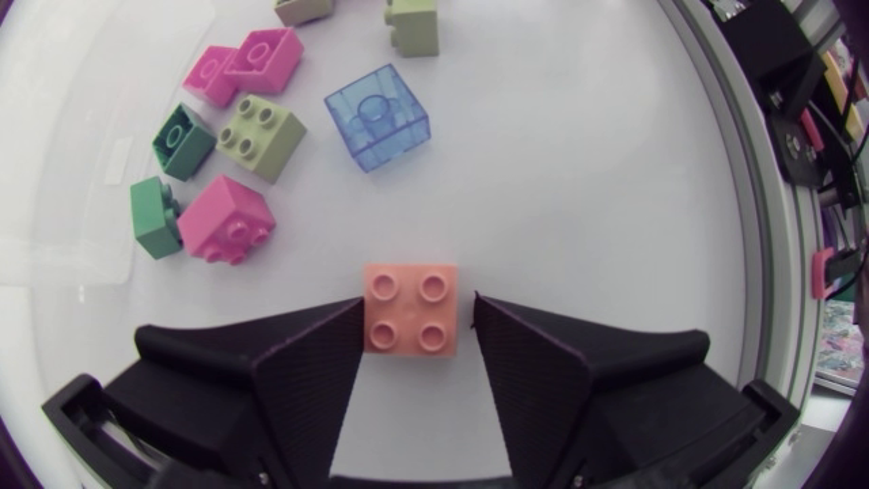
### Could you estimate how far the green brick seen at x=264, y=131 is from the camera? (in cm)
Depth: 11.8 cm.

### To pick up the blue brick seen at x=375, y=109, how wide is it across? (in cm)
That'd be about 3.0 cm.

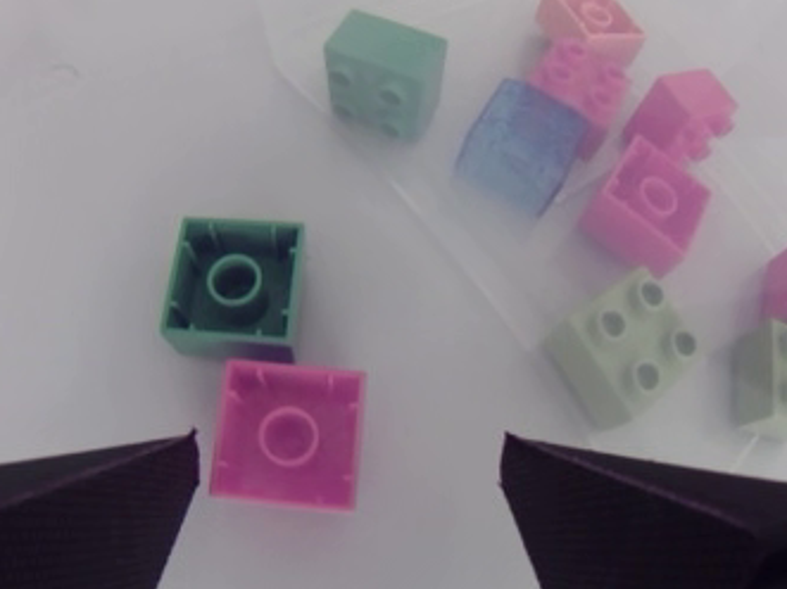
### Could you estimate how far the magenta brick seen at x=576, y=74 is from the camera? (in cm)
Depth: 15.9 cm.

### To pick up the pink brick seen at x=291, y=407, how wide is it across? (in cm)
That'd be about 3.1 cm.

